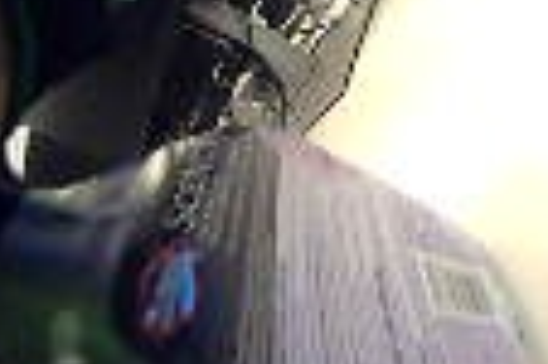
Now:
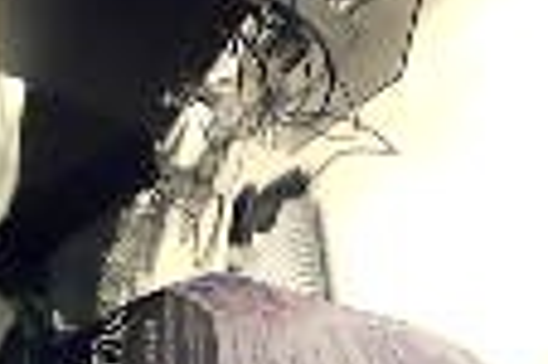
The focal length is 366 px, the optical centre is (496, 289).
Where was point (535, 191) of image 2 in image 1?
[440, 173]
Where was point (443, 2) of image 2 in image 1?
[389, 21]
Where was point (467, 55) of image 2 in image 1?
[397, 62]
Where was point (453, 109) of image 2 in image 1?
[380, 114]
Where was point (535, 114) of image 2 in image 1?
[447, 97]
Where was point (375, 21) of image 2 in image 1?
[329, 53]
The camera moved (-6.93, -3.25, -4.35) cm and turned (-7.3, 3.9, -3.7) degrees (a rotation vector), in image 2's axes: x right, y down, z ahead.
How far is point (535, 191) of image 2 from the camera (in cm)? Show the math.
Match in image 1: (440, 173)
Lens distortion: small
Without the rotation = (440, 173) rotated by (7.3, -3.9, 3.7) degrees = (420, 113)
Shift in x = 420 − 535 = -115 px
Pixels from centre = 420 − 496 = -76 px
Depth = (focal length × move right − pixels from centre × move ahead) / shift = (366 × (-6.93) − (-76) × (-4.35)) / (-115) = (-2536.38 − 330.6) / (-115) = -2866.98 / (-115) = 24.9 cm
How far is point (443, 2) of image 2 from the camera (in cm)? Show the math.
Match in image 1: (389, 21)
Lens distortion: too large to triangulate
Depth by eye ≈ 34.8 cm
